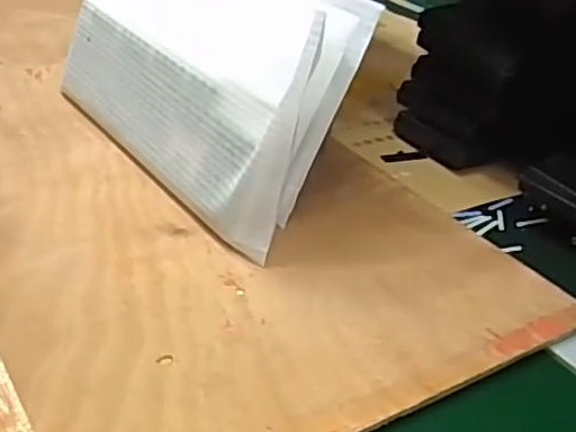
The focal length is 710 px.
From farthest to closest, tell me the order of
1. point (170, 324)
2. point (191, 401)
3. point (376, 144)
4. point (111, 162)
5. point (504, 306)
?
point (376, 144), point (111, 162), point (504, 306), point (170, 324), point (191, 401)

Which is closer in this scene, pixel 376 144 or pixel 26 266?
pixel 26 266

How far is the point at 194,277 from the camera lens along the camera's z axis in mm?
637

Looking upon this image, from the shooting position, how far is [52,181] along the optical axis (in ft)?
2.563

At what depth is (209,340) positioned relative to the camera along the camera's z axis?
1.858 ft

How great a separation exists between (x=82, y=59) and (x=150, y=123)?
0.203 m

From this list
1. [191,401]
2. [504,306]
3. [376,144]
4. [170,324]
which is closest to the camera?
[191,401]

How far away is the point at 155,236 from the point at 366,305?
8.43 inches

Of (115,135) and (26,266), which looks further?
(115,135)

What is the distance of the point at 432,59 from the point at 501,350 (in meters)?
0.413

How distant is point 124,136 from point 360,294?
1.188 ft

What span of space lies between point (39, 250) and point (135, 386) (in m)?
0.212

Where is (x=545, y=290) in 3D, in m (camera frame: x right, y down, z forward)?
(0.232, 0.069, 0.661)

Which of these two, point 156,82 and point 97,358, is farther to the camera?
point 156,82

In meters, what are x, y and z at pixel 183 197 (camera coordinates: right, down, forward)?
(-0.107, -0.019, 0.726)

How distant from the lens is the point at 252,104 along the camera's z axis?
0.654 metres

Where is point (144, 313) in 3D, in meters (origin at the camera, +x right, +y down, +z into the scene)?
(-0.121, 0.082, 0.590)

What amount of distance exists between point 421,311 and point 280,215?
17.2 centimetres

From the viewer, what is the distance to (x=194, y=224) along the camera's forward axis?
2.316ft

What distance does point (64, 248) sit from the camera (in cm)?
66.7

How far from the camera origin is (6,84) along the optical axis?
3.262 feet

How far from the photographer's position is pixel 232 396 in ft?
1.686

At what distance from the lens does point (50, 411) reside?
0.483 m
